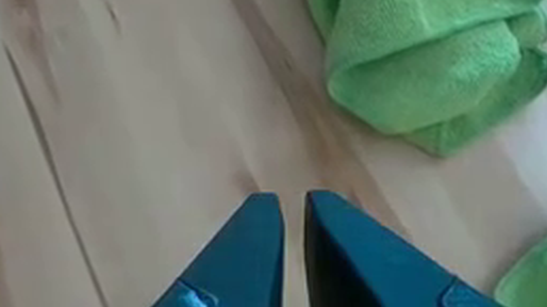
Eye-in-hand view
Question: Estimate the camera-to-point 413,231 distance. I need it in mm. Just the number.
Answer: 343

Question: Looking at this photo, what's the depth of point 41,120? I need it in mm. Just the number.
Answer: 323

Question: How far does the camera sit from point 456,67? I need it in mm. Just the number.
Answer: 341

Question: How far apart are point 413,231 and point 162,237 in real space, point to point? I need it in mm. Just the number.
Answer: 122

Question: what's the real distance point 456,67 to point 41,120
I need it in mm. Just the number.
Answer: 202

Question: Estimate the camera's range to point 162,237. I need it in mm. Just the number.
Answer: 316

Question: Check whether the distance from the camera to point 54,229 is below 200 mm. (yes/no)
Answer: no

